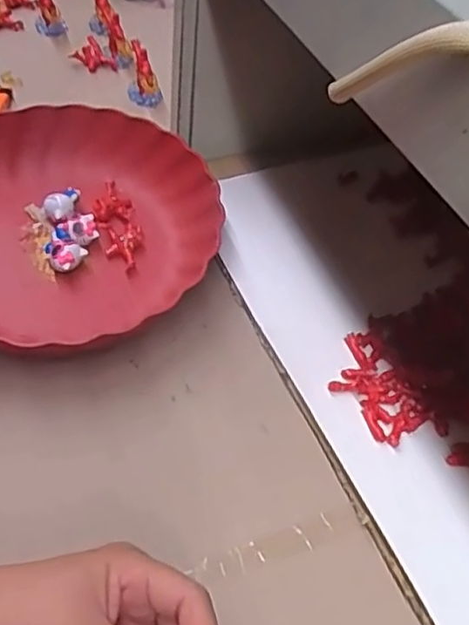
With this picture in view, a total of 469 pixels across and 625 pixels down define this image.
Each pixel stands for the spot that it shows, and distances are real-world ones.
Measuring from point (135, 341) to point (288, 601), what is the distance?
0.658ft

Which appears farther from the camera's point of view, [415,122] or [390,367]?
[390,367]

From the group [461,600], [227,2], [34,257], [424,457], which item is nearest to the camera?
[461,600]

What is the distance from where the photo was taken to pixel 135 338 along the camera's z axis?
18.47 inches

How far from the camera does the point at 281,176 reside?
1.902 feet

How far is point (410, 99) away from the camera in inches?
10.07

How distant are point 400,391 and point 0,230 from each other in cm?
34.3

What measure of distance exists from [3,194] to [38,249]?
8.1cm

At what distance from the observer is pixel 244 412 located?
0.44m

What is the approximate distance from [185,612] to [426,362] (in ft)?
0.81

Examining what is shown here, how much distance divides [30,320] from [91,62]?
36.8 centimetres

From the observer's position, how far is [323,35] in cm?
43.2

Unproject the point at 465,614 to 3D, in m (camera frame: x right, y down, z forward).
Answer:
(0.125, 0.165, 0.363)

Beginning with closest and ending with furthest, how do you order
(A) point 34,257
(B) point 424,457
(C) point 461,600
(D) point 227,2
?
1. (C) point 461,600
2. (B) point 424,457
3. (D) point 227,2
4. (A) point 34,257

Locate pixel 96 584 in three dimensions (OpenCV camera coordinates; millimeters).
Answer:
(-63, 124, 290)

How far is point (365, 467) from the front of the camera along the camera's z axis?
1.349ft

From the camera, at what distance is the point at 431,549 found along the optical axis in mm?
383

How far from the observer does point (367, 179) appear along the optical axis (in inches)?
22.88

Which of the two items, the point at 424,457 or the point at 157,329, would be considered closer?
the point at 424,457

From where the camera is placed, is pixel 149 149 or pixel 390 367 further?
pixel 149 149

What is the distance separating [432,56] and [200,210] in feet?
0.99

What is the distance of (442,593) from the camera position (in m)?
0.37

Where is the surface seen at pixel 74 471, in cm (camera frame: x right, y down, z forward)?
(-11.0, 10.9, 43.5)
